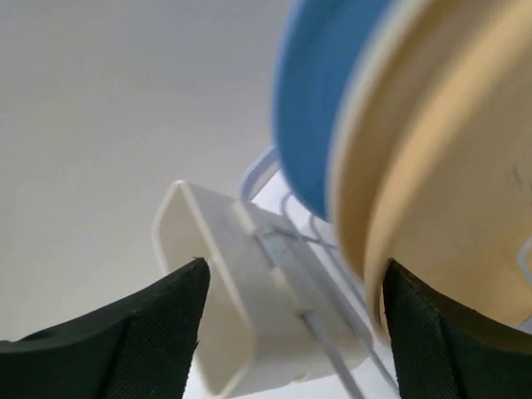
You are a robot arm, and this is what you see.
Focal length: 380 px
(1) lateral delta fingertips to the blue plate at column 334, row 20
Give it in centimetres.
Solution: 1.6 centimetres to the right
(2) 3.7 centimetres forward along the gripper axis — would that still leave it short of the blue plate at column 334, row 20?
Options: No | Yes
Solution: Yes
